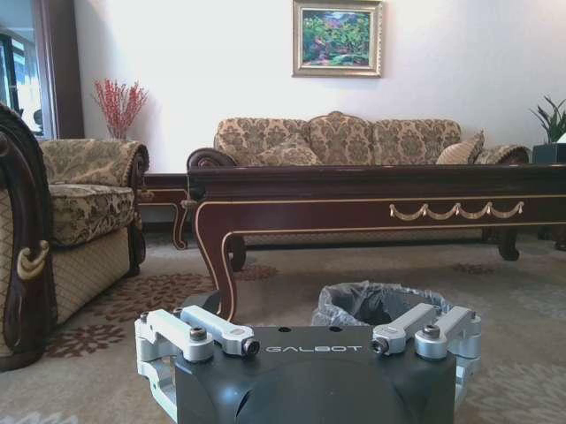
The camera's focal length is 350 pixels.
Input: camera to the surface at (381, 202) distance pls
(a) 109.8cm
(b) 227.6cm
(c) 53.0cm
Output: a
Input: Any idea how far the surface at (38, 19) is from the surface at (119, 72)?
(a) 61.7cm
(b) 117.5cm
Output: a
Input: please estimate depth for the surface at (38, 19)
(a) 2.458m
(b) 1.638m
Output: a
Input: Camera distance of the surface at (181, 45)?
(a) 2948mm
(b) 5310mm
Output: a
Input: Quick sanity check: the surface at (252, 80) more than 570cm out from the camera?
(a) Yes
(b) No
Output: b
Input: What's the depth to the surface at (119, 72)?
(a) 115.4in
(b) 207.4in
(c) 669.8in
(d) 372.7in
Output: a
